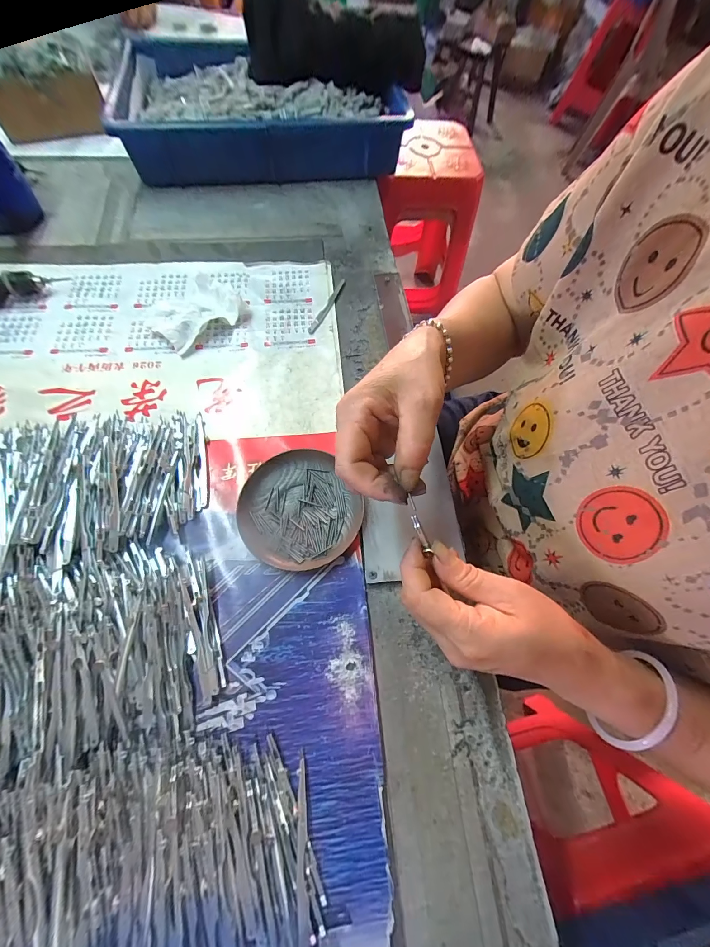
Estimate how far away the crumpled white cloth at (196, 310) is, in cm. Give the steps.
Endpoints: (163, 338), (231, 287)
Physical size ~ 10.4 cm
Size in pixels = sqrt((231 - 163)**2 + (338 - 287)**2) = 85 px
Focal length ~ 340 px
Depth = focal length * physical size / size in pixels = 340 * 10.4 / 85 = 41.6 cm
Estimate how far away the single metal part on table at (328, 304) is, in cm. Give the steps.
Endpoints: (345, 280), (309, 334)
Physical size ~ 8.4 cm
Size in pixels = sqrt((345 - 309)**2 + (334 - 280)**2) = 65 px
Depth = focal length * physical size / size in pixels = 340 * 8.4 / 65 = 43.9 cm
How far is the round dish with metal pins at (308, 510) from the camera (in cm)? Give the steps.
Endpoints: (235, 510), (364, 510)
Physical size ~ 12.3 cm
Size in pixels = 364 - 235 = 129 px
Depth = focal length * physical size / size in pixels = 340 * 12.3 / 129 = 32.4 cm
